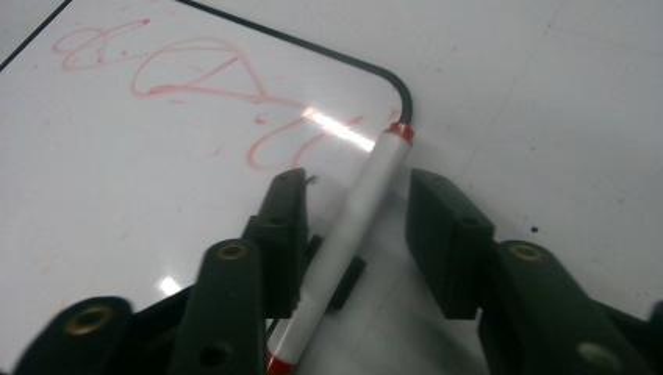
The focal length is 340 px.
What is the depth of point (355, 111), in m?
0.12
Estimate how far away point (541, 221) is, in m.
0.10
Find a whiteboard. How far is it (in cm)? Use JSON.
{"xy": [166, 105], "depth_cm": 14.7}
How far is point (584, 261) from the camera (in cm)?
9.6
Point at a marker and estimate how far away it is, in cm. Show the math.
Location: (293, 332)
Edge pixels: (323, 242), (352, 258)
Apparent size = √((352 - 323)² + (258 - 242)²) = 33 px
Actual size ≈ 1.0 cm
Distance from the camera = focal length · actual size / apparent size = 340 · 1.0 / 33 = 10.3 cm
